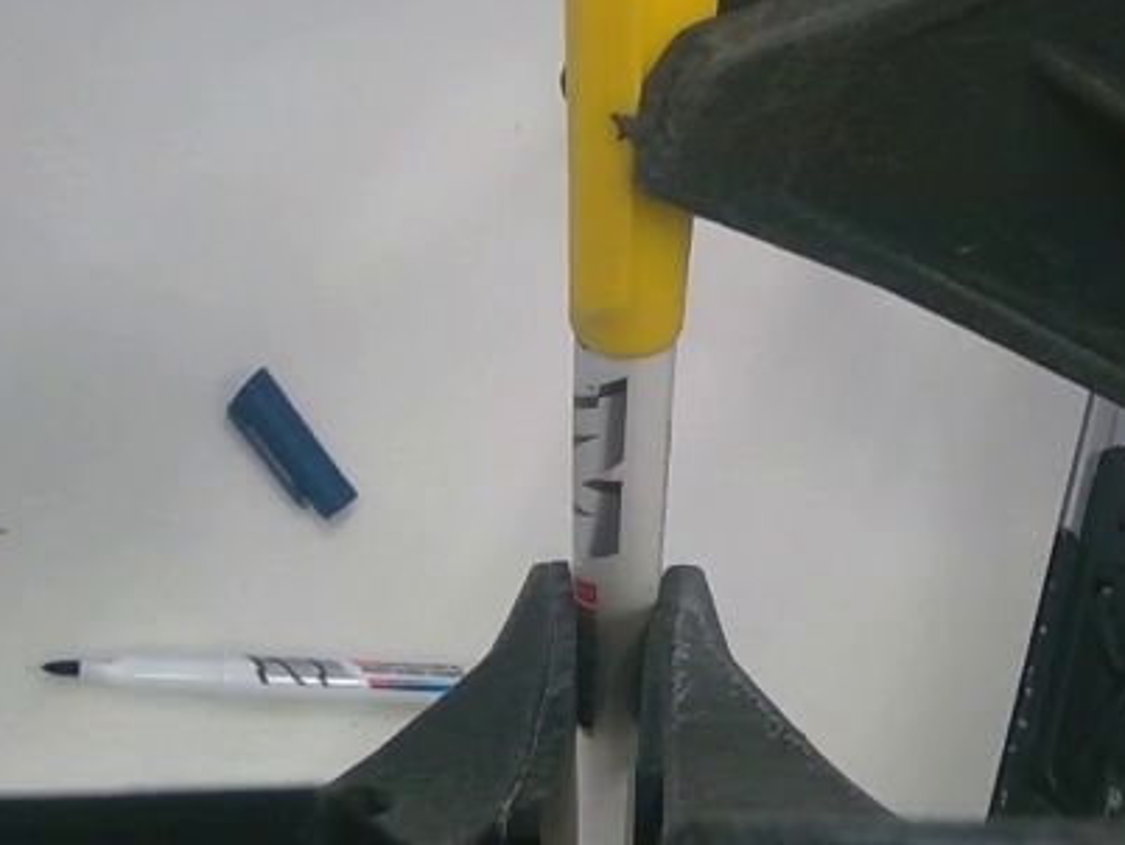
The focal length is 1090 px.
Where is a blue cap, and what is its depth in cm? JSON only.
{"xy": [289, 443], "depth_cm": 27.6}
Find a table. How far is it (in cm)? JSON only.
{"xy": [116, 60], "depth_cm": 28.9}
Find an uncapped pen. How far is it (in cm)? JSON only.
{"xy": [250, 672], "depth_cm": 25.6}
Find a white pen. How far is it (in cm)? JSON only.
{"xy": [614, 460], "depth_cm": 10.8}
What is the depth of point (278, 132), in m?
0.31
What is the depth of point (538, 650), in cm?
11.3
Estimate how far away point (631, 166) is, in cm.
8.7
